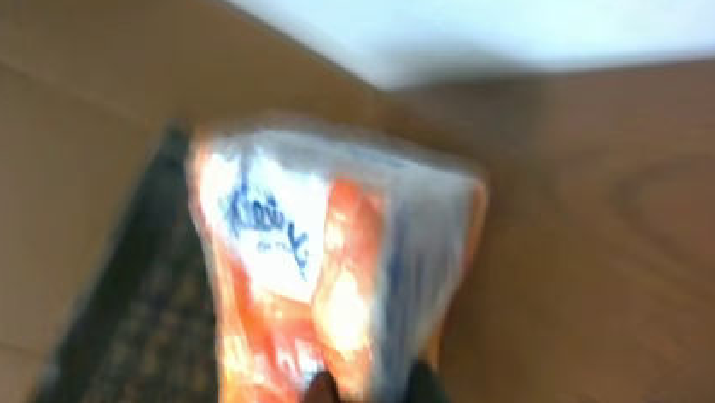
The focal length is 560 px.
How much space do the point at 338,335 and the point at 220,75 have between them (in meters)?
0.804

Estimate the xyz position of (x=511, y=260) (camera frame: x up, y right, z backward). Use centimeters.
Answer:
(-4.7, 12.3, -44.2)

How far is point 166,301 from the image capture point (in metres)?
0.432

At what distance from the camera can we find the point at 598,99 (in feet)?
1.417

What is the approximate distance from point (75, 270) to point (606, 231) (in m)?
0.736

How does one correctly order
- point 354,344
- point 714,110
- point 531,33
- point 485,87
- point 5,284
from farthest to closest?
point 5,284, point 485,87, point 531,33, point 714,110, point 354,344

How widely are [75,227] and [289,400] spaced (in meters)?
0.810

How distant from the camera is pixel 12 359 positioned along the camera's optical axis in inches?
31.84

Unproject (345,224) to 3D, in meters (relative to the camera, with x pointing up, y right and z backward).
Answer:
(-0.003, -0.002, -0.082)

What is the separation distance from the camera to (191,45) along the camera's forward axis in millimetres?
812

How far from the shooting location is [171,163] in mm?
421

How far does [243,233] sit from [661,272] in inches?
11.89

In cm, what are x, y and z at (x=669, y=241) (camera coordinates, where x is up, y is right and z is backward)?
(-2.4, 18.5, -32.5)

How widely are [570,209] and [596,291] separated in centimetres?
7.3

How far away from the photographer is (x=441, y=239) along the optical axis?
8.5cm

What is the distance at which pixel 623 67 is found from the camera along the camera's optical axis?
42.3cm

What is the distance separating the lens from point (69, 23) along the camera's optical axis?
0.764m

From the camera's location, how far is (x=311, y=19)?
0.741 meters

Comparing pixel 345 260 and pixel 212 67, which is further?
pixel 212 67

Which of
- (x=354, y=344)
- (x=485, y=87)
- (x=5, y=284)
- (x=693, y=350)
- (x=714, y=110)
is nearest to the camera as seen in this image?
(x=354, y=344)

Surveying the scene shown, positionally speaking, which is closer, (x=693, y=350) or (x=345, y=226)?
(x=345, y=226)

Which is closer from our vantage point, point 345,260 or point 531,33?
point 345,260

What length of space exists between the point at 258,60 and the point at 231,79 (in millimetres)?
50
